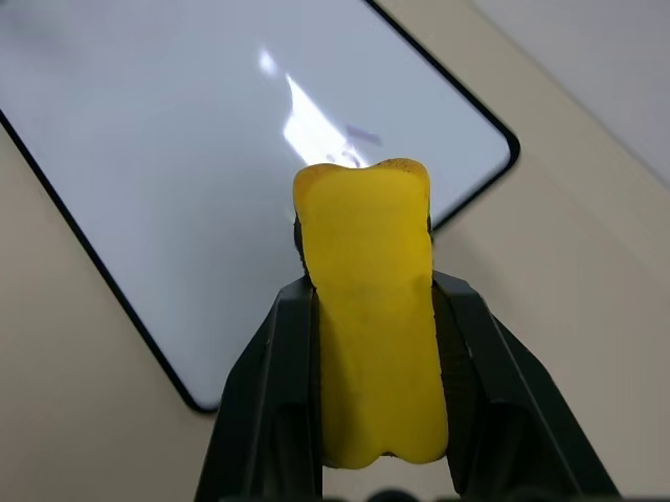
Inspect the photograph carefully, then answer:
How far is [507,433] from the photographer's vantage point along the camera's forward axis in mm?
63

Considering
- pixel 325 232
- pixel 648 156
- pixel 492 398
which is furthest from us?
pixel 648 156

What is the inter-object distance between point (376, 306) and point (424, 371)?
0.015 meters

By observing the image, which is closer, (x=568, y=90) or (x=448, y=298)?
(x=448, y=298)

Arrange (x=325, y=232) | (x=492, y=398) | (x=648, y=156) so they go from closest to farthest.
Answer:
1. (x=492, y=398)
2. (x=325, y=232)
3. (x=648, y=156)

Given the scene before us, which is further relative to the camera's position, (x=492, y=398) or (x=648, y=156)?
(x=648, y=156)

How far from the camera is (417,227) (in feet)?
0.301

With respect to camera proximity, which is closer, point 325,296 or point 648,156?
point 325,296

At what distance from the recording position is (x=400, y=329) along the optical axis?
0.263 ft

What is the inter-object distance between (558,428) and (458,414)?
16mm

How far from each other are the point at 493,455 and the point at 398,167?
62mm

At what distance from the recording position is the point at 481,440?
65 millimetres

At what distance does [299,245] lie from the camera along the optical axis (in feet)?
0.319

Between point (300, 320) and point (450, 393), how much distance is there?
3.0cm

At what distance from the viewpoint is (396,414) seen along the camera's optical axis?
2.98 inches

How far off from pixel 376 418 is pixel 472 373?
0.068ft

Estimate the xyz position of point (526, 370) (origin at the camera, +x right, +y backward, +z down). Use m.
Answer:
(0.032, -0.066, 0.019)

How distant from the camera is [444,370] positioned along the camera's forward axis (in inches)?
3.03

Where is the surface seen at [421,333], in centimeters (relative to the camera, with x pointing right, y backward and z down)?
(1.8, -8.1, 1.6)

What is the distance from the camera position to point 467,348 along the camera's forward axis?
68 millimetres

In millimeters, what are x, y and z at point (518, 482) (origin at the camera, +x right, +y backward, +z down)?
(29, -63, 36)

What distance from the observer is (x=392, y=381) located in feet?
0.253
